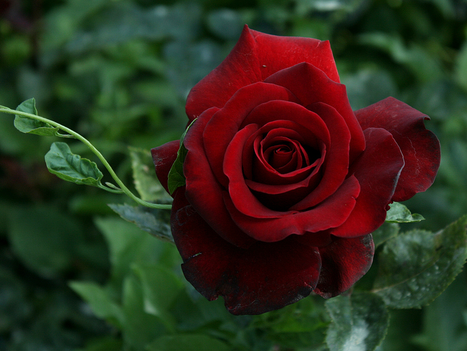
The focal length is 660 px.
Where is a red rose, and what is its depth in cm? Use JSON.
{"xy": [288, 176], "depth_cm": 22.0}
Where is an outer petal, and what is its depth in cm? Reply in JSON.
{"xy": [257, 66], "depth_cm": 24.4}
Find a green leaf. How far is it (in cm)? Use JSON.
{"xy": [420, 265], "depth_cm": 27.8}
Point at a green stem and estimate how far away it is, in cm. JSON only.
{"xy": [91, 149], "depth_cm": 23.2}
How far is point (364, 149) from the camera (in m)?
0.23
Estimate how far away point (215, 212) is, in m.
0.21
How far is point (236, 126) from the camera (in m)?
0.23
